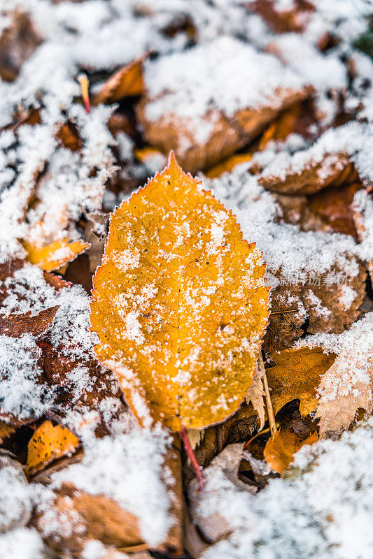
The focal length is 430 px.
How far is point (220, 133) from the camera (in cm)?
14.7
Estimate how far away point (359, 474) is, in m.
0.095
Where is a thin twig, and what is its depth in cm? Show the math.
Position in the image: (267, 397)
Opposite edges: (259, 352), (272, 436)
Apparent size = √((272 − 259)² + (436 − 352)²) = 85 px
Physical size ≈ 2.1 cm
Depth = focal length × physical size ÷ apparent size = 430 × 2.1 ÷ 85 = 10.6 cm
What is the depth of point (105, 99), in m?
0.145
